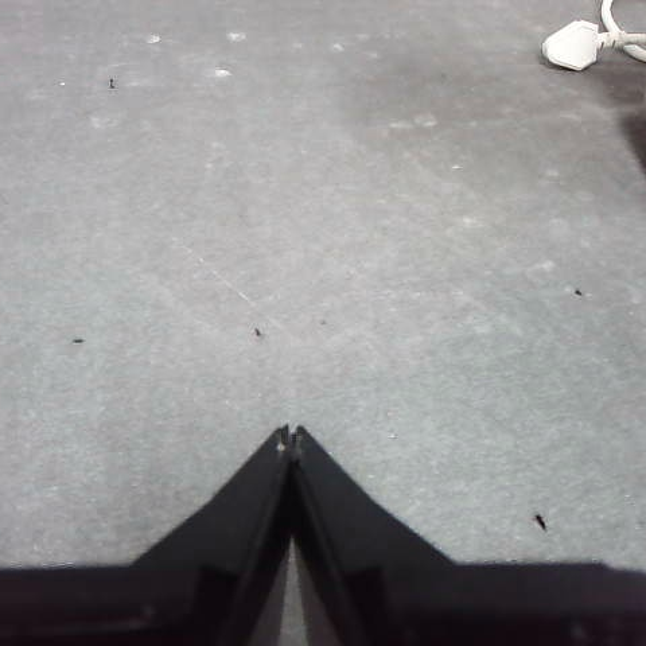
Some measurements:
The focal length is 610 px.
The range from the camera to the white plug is 0.447 m.
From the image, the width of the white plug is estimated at 0.038 m.
